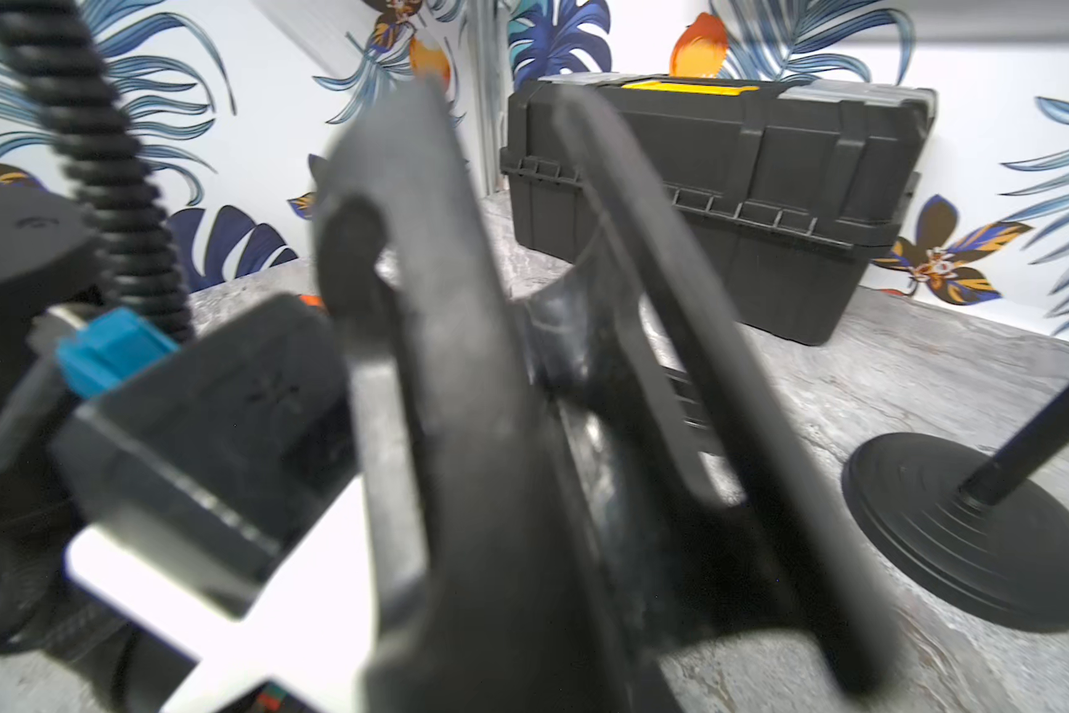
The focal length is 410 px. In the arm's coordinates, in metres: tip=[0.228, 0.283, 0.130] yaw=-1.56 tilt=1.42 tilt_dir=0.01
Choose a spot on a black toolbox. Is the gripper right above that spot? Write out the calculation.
Black toolbox: at (782, 162)
Where the gripper would land: below the picture
Gap right in the picture ≈ 0.189 m
Gap up in the picture ≈ 0.313 m
Picture right, in the arm's axes = (cos(yaw), sin(yaw)) = (cos(-1.56), sin(-1.56)) = (0.011, -1.000)
Picture up, in the arm's axes = (-sin(yaw), cos(yaw)) = (1.000, 0.011)
Move = gap right × picture right + gap up × picture up = 0.189 × (0.011, -1.000) + 0.313 × (1.000, 0.011) = (0.315, -0.186) m
Target = tip + move = (0.228, 0.283) + (0.315, -0.186) = (0.543, 0.097) m
Length of the move = √(0.315² + (-0.186)²) = 0.366 m
Lined up (within 0.02 m)? 0.366 ≥ 0.02, so no
